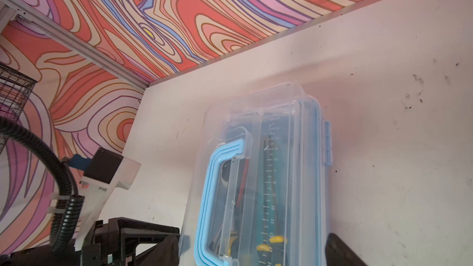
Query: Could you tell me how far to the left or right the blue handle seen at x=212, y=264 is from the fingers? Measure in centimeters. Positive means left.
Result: 3.7
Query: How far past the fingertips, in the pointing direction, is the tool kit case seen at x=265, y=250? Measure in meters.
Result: 0.061
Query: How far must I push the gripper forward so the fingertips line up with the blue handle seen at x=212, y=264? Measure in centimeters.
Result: 6.0
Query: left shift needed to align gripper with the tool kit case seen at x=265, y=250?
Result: Nope
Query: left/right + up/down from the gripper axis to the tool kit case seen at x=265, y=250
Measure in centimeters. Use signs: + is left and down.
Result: [-1.9, 9.5]
